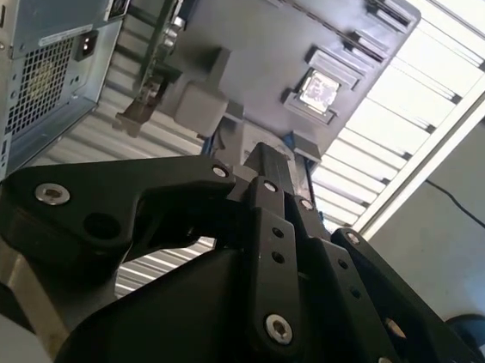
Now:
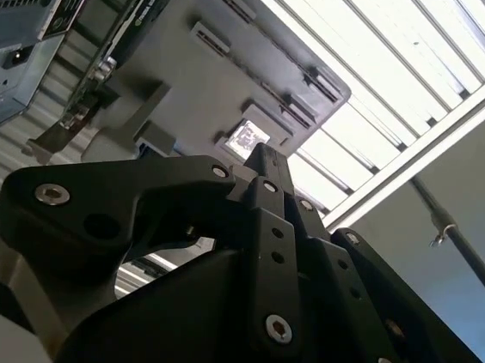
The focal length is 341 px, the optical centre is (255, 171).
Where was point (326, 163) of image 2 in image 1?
[402, 102]
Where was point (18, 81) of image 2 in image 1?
[86, 79]
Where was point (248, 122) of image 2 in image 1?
[315, 71]
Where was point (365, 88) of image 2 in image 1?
[435, 7]
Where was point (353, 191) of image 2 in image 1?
[435, 128]
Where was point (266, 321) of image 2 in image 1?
on the gripper
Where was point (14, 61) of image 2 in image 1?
[83, 52]
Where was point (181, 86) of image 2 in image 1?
[241, 48]
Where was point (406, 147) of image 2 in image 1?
out of view
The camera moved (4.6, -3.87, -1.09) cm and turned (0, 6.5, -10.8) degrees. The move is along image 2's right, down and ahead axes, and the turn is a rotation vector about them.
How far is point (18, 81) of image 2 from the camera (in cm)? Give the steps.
In image 1: (86, 79)
Lens distortion: small
With the camera's turn undone = (86, 79) rotated by (0, -6.5, 10.8) degrees = (57, 37)
Shift in y = 37 − 81 = -44 px
Pixels from centre = 37 − 171 = -134 px
Depth = (focal length × move down − pixels from centre × move ahead) / shift = (341 × (-3.87) − (-134) × (-1.09)) / (-44) = (-1319.67 − 146.06) / (-44) = -1465.73 / (-44) = 33.3 cm
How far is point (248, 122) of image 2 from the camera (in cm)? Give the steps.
In image 1: (315, 71)
Lens distortion: small
With the camera's turn undone = (315, 71) rotated by (0, -6.5, 10.8) degrees = (293, 82)
Shift in x = 293 − 248 = 45 px
Pixels from centre = 293 − 255 = 38 px
Depth = (focal length × move right − pixels from centre × move ahead) / shift = (341 × 4.6 − 38 × (-1.09)) / 45 = (1568.6 − (-41.42)) / 45 = 1610.02 / 45 = 35.8 cm
